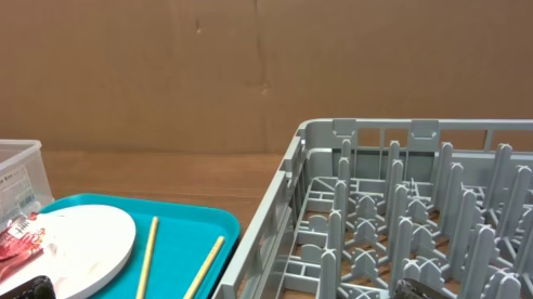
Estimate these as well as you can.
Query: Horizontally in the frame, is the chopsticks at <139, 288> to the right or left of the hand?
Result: left
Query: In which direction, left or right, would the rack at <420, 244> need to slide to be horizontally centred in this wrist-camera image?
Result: left
